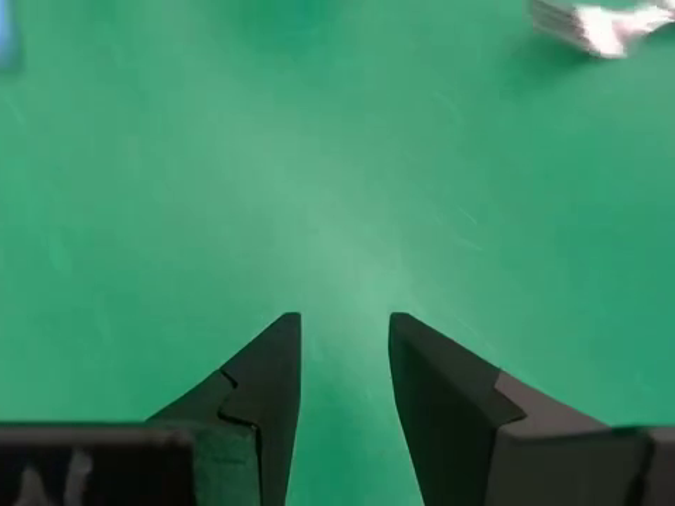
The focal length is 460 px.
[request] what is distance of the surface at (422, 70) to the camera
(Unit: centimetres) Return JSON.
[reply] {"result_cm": 22.0}
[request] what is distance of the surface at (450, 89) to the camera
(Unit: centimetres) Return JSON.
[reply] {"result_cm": 21.8}
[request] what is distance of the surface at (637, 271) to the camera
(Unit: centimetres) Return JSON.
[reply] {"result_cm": 19.5}
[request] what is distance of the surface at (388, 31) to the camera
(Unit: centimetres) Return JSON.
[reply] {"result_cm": 22.6}
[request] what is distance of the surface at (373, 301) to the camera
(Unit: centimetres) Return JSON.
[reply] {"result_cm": 18.7}
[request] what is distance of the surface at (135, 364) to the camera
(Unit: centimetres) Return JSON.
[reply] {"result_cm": 17.5}
